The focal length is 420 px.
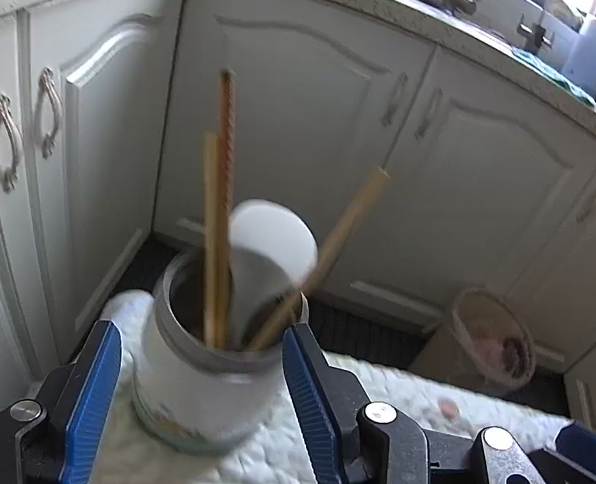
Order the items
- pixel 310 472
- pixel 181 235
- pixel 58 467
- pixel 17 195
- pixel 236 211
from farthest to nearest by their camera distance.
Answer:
pixel 181 235 → pixel 17 195 → pixel 310 472 → pixel 236 211 → pixel 58 467

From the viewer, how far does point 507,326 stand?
3.139 feet

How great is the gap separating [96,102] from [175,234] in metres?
0.56

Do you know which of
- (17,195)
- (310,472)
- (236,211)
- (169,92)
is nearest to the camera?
(236,211)

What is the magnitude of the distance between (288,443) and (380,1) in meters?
0.64

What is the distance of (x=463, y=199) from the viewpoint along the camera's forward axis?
32.99 inches

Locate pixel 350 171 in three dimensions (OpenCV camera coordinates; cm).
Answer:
(11.1, -14.1, 83.8)

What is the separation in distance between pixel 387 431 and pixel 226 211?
0.18 metres

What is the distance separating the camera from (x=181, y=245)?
103.4cm

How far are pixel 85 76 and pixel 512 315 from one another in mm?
1043

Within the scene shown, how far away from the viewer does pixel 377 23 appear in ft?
2.10

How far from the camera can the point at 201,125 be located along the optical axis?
815mm

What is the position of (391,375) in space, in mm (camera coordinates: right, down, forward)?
(93, 123, 375)

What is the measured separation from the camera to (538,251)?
34.81 inches

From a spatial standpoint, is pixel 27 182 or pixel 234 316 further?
pixel 27 182

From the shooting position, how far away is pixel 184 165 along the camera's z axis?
88.2cm

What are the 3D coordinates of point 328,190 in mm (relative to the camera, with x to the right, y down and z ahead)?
(65, -108, 876)

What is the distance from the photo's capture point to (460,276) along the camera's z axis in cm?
97.0

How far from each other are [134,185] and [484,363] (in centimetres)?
80.7

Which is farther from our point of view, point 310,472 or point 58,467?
point 310,472

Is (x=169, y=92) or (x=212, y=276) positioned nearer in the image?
(x=212, y=276)

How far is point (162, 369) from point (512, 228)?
0.87 m

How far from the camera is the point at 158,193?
945 mm
